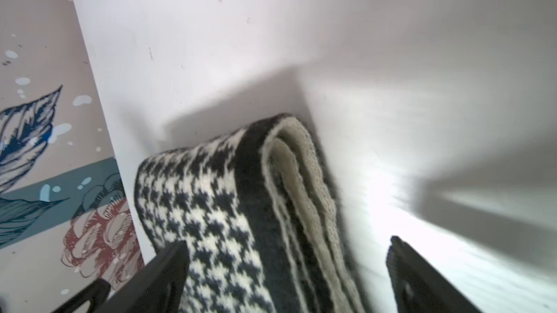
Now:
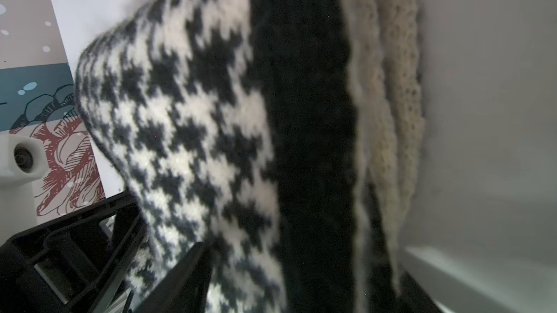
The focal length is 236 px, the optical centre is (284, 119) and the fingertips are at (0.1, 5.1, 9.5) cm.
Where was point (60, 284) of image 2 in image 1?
out of view
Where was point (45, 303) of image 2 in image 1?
out of view
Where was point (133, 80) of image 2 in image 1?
[183, 199]
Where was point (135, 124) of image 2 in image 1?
[183, 222]
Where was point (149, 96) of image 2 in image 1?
[192, 208]
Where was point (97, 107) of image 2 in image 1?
[156, 209]
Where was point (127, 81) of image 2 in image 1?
[179, 199]
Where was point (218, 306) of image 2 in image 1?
out of view
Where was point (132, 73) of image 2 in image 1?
[182, 196]
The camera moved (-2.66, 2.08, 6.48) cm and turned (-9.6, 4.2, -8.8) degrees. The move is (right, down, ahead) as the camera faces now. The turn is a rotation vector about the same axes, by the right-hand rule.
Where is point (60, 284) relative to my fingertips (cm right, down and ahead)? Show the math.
In image 1: out of view, so can't triangulate
Depth by eye ~ 12.5 cm
Right of the camera ~ -11.9 cm
Down from the camera ~ 8.2 cm
From the fingertips = (right, down, depth) - fingertips = (-11.9, 8.2, 12.5) - (0.1, 5.1, 9.5) = (-12.0, 3.1, 3.0) cm
Is that point where the fingertips would close? no
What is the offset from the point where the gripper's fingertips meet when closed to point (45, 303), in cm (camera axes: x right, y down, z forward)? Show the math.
In image 1: out of view, so can't triangulate
Depth by eye ~ 11.8 cm
Right of the camera ~ -12.0 cm
Down from the camera ~ 8.6 cm
From the fingertips = (right, down, depth) - fingertips = (-12.0, 8.6, 11.8) - (0.1, 5.1, 9.5) = (-12.1, 3.5, 2.3) cm
Is that point where the fingertips would close? no
